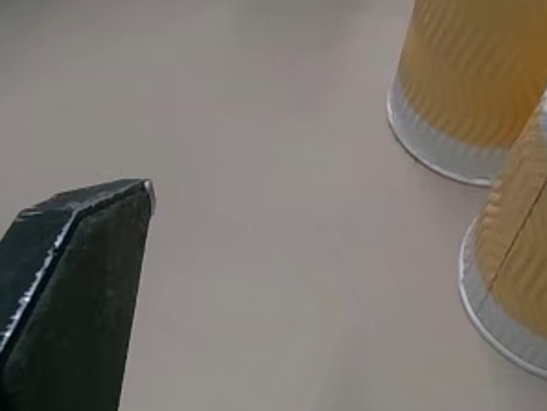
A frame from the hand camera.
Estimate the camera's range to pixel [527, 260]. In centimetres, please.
roughly 18.8 centimetres
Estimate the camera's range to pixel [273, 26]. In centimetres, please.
roughly 30.7 centimetres
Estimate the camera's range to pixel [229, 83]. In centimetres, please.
roughly 29.0 centimetres
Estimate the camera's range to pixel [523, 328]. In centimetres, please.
roughly 20.8 centimetres
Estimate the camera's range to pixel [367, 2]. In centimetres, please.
roughly 31.2 centimetres
